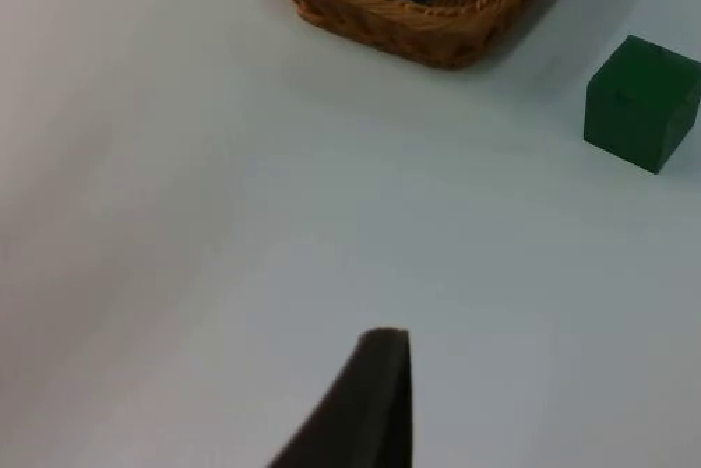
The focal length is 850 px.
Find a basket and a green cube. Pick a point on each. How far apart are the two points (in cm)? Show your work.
Basket: pixel (407, 13), depth ≈ 50.0 cm
Green cube: pixel (643, 104), depth ≈ 46.4 cm
Difference in the image plane ≈ 14.2 cm
Depth difference = 50.0 - 46.4 = 3.6 cm
Distance = √(difference in the image plane² + depth difference²) = √(14.2² + 3.6²) = 14.6 cm
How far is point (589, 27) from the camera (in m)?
0.58
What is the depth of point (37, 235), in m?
0.49
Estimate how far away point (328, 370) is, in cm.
42.4
